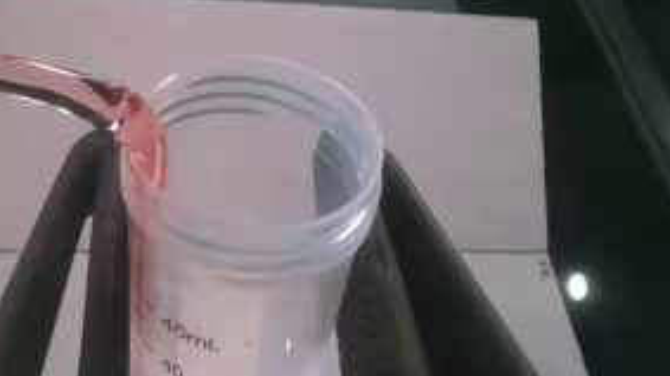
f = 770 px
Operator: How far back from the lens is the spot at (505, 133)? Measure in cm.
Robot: 142.4 centimetres
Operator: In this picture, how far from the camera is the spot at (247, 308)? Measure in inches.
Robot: 4.0 inches
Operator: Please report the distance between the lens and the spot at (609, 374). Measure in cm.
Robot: 402.0 centimetres
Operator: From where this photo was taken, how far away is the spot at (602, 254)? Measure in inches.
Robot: 160.2 inches
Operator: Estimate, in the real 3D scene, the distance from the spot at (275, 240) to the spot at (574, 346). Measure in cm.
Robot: 133.1 centimetres
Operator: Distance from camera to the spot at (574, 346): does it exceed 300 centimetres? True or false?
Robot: false
